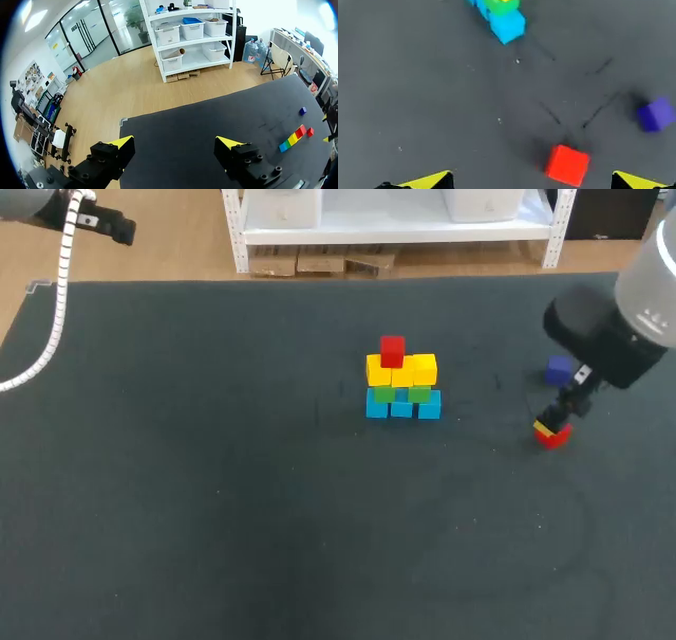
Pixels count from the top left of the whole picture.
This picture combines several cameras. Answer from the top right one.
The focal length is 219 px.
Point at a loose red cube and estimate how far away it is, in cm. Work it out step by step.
Location: (568, 163)
Edges: (561, 183), (573, 149)
Apparent span = sqrt((573 - 561)^2 + (183 - 149)^2) = 36 px
Real span ≈ 3.2 cm
Distance = focal length * real span / apparent span = 219 * 3.2 / 36 = 19.5 cm
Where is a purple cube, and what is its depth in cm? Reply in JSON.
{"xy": [657, 114], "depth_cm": 20.8}
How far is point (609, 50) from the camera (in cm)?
26.1
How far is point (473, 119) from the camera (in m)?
0.22
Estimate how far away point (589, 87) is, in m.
0.24
